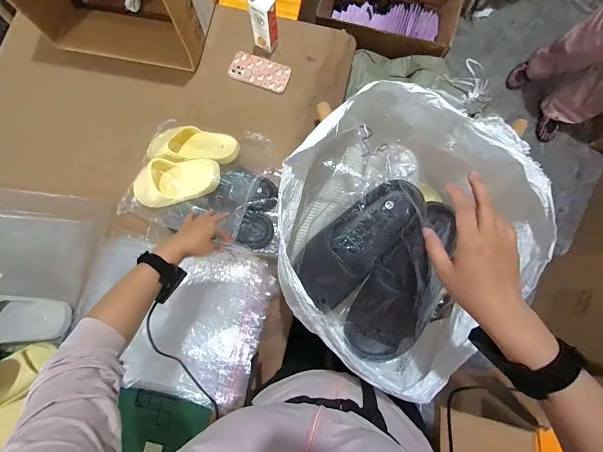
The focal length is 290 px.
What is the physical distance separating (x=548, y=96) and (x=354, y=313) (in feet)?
4.772

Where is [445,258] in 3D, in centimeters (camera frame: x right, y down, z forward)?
(15.9, 3.6, 31.9)

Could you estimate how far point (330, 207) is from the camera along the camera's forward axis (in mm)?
524

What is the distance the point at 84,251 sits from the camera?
2.318 ft

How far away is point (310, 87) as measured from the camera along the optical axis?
764 millimetres

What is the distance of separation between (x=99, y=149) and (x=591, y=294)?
5.258ft

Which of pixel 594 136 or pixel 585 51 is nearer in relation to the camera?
pixel 585 51

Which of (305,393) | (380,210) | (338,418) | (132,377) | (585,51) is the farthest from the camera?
(585,51)

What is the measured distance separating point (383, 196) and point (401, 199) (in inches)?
1.12

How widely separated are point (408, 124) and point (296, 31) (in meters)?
0.520

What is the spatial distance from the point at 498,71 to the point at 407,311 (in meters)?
1.620

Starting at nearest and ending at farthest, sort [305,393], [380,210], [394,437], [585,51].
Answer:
[394,437] < [305,393] < [380,210] < [585,51]

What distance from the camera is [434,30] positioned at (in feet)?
3.590

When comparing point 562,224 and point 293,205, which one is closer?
point 293,205

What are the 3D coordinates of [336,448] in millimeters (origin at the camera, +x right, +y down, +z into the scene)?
(30, 190, 247)

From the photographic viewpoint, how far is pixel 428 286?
41.8 centimetres

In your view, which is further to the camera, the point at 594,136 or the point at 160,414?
the point at 594,136

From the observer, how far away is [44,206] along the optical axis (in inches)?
27.51

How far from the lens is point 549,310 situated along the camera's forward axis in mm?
1150

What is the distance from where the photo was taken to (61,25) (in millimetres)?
758

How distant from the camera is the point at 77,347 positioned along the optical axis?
13.89 inches

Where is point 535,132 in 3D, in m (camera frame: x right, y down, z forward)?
(1.060, -0.420, 1.305)

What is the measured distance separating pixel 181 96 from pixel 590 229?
158.6 cm
